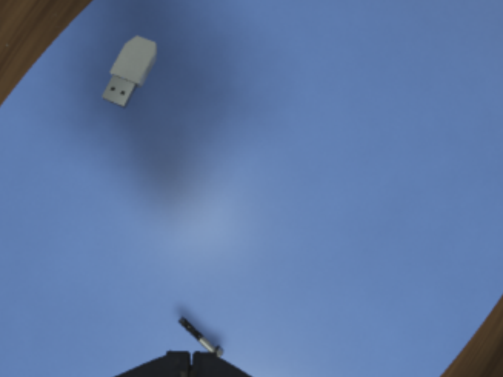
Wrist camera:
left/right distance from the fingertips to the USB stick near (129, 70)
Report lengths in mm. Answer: For the USB stick near (129, 70): 31 millimetres left.
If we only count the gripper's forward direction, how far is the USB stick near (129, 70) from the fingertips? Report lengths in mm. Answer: Still 48 millimetres.
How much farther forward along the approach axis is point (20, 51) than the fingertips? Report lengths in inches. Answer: 2.2 inches.
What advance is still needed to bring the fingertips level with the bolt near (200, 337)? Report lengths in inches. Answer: 2.0 inches or so.
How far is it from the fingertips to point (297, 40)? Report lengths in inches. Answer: Something like 6.1 inches.
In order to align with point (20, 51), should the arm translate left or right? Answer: My answer: left.
